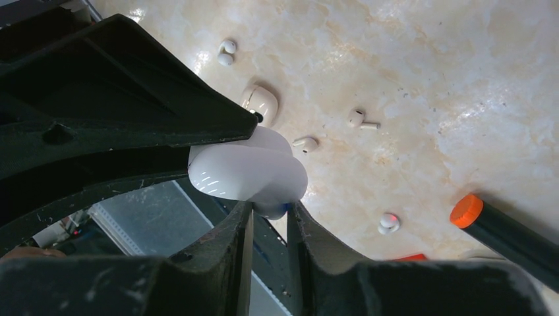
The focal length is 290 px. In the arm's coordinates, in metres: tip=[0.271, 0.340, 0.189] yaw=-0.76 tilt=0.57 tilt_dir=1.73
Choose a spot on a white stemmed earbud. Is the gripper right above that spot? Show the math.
White stemmed earbud: pixel (356, 118)
Going straight down, the gripper lands at: (354, 101)
Error right in the image ≈ 0.006 m
Error up in the image ≈ -0.012 m
Image right, in the arm's axes = (cos(yaw), sin(yaw)) = (cos(-0.76), sin(-0.76)) = (0.725, -0.689)
Image up, in the arm's axes = (-sin(yaw), cos(yaw)) = (0.689, 0.725)
Move = error right × image right + error up × image up = 0.006 × (0.725, -0.689) + (-0.012) × (0.689, 0.725) = (-0.004, -0.013) m
Goal = tip + move = (0.271, 0.340) + (-0.004, -0.013) = (0.267, 0.327) m
Length of the move = √((-0.004)² + (-0.013)²) = 0.014 m
Lined up (within 0.02 m)? 0.014 < 0.02, so yes
